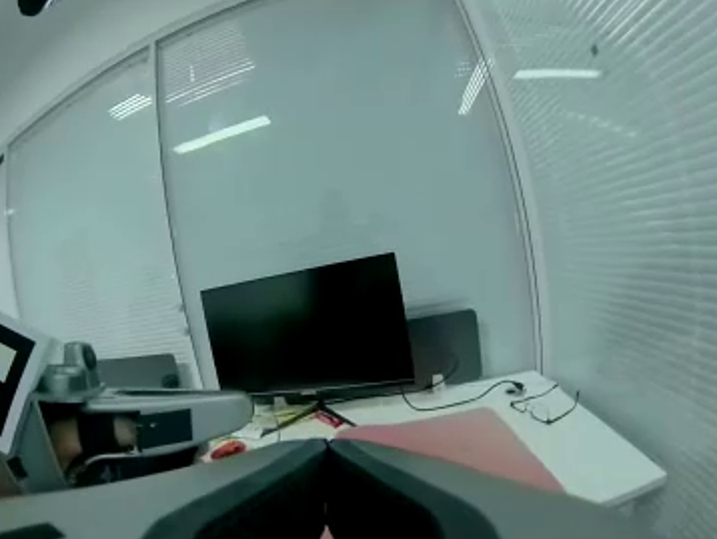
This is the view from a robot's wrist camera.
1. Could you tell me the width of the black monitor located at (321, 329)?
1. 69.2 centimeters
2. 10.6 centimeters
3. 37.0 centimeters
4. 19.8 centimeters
3
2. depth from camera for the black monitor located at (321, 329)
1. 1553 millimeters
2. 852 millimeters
2
